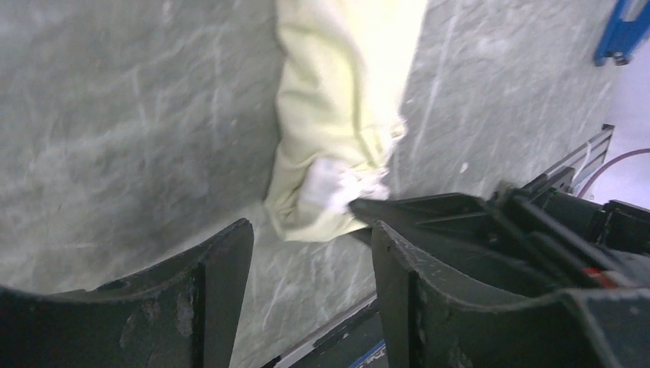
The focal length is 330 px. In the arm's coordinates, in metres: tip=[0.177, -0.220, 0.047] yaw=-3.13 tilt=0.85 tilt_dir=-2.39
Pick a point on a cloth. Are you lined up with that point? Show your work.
Cloth: at (348, 38)
Going straight down, the gripper lands at: (273, 203)
Offset right in the image ~ 0.030 m
Offset up in the image ~ 0.079 m
Image right, in the arm's axes = (cos(yaw), sin(yaw)) = (cos(-3.13), sin(-3.13)) = (-1.000, -0.012)
Image up, in the arm's axes = (-sin(yaw), cos(yaw)) = (0.012, -1.000)
Move = offset right * image right + offset up * image up = 0.030 * (-1.000, -0.012) + 0.079 * (0.012, -1.000) = (-0.029, -0.079) m
New position = tip + move = (0.177, -0.220) + (-0.029, -0.079) = (0.148, -0.299) m
Length of the move = sqrt((-0.029)**2 + (-0.079)**2) = 0.084 m
Lined up (within 0.02 m)? 0.084 >= 0.02, so no
